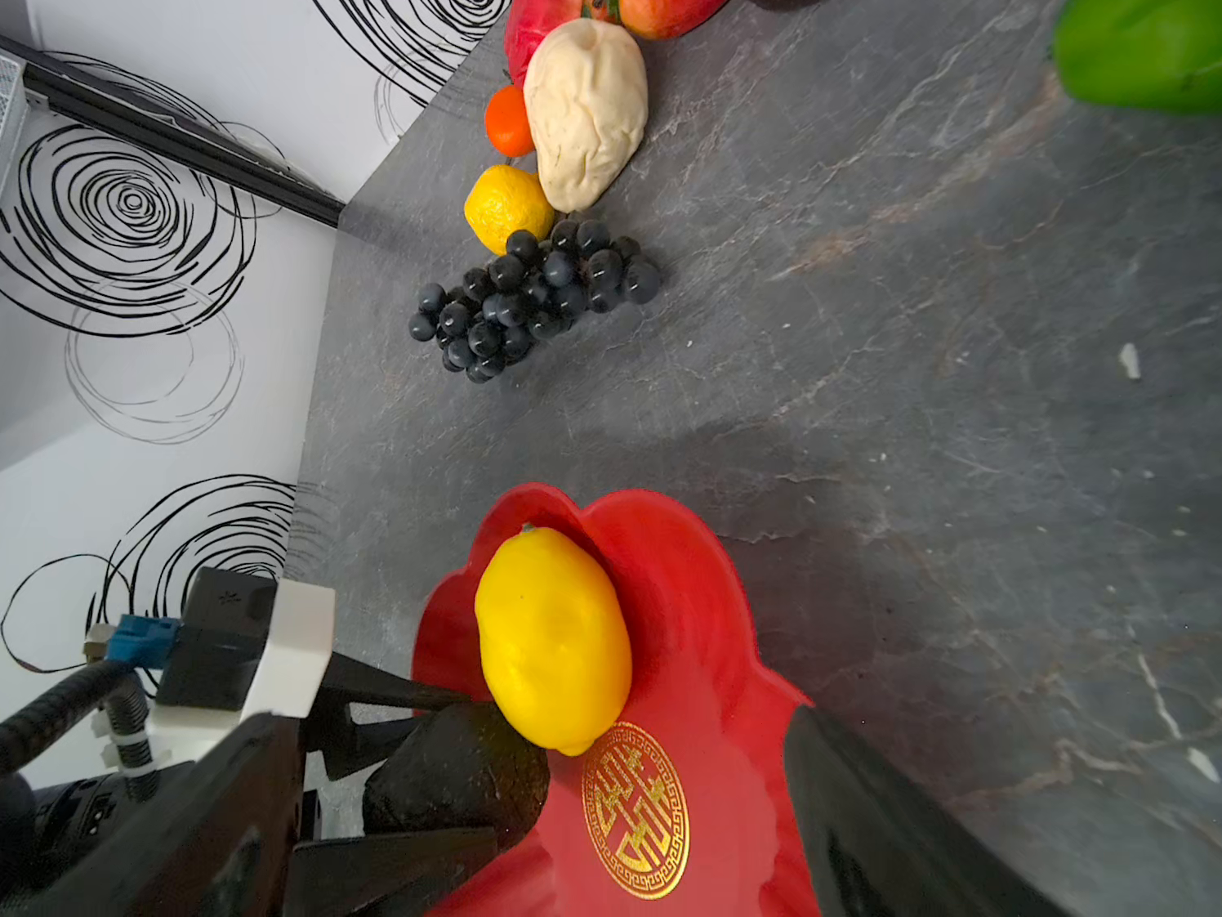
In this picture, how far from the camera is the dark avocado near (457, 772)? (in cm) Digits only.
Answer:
22.4
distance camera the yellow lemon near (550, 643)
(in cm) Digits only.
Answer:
20.6
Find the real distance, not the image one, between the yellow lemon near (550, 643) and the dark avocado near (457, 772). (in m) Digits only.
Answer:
0.070
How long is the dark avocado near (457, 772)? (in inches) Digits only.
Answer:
2.9
